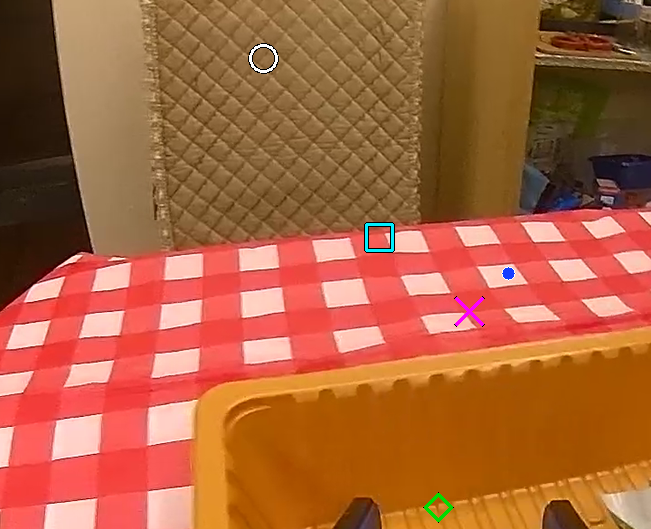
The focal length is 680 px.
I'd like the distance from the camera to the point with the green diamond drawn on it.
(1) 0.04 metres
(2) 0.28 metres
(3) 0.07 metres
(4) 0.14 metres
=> 2
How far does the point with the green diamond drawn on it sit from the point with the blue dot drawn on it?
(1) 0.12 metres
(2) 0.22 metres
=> 2
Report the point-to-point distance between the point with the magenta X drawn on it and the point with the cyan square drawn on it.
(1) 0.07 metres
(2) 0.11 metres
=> 2
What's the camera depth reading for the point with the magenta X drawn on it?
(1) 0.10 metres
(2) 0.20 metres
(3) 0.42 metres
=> 3
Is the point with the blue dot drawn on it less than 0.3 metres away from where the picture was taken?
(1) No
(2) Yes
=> 1
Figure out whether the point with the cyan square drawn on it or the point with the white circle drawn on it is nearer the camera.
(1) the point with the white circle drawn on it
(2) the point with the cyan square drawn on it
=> 2
